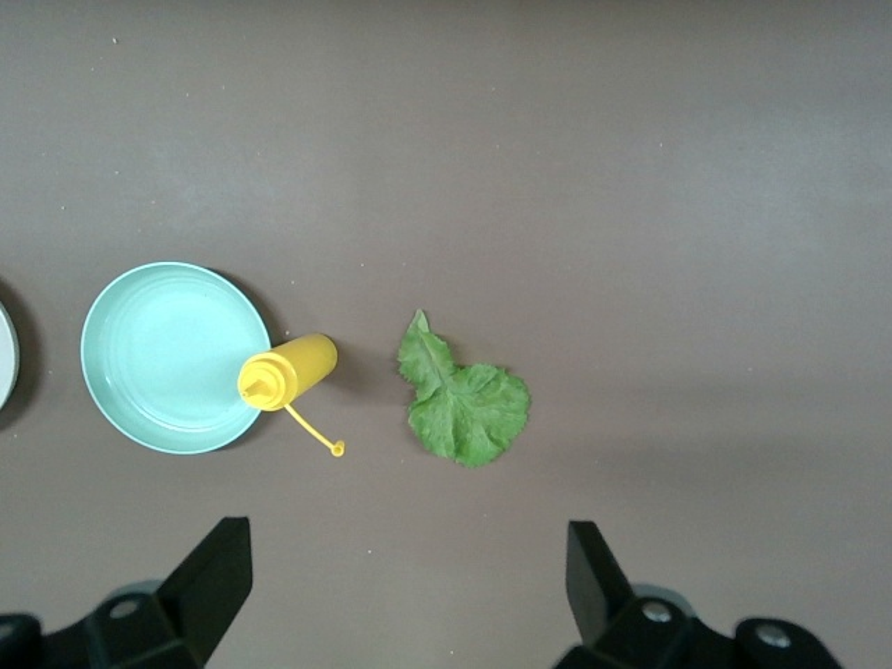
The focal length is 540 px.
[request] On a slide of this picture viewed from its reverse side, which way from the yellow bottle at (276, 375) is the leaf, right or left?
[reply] left
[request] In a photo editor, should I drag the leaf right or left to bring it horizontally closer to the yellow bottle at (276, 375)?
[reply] left
